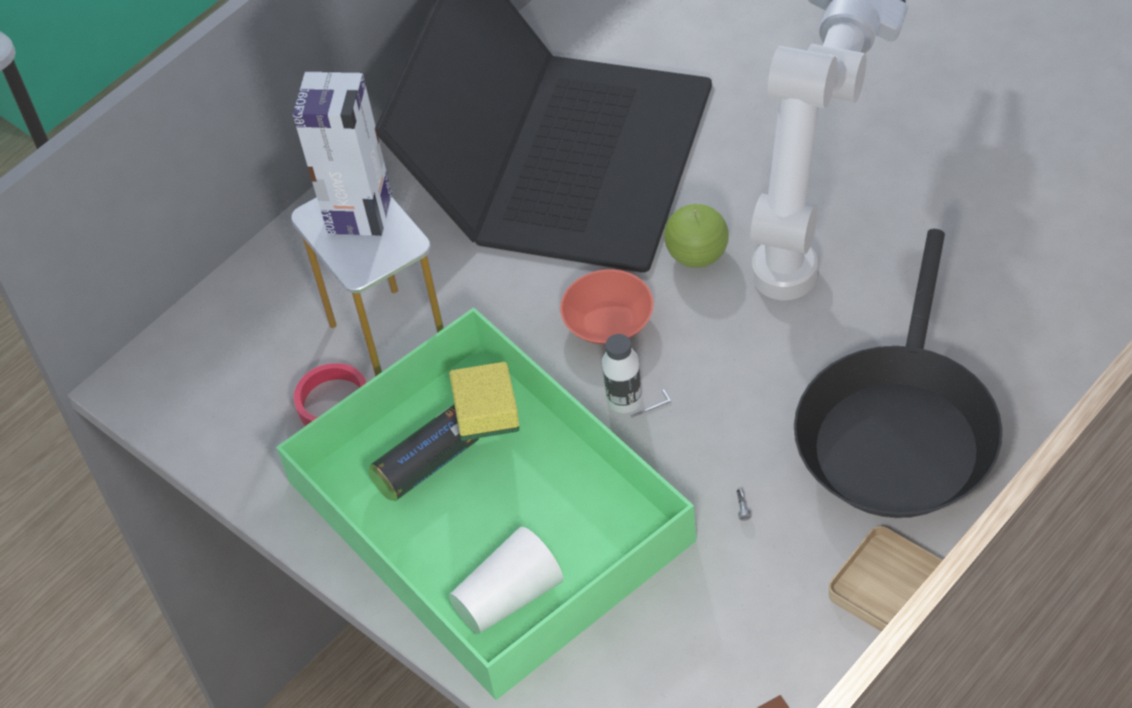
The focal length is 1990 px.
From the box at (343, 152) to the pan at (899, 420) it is 0.7 metres.
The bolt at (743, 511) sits 2.3 metres from the camera.
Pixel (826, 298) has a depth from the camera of 2.5 metres.
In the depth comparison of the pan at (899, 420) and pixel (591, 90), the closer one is the pan at (899, 420).
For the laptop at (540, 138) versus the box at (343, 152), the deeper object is the laptop.
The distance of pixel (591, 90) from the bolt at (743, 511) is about 0.7 metres.
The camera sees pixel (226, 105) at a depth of 2.5 metres.
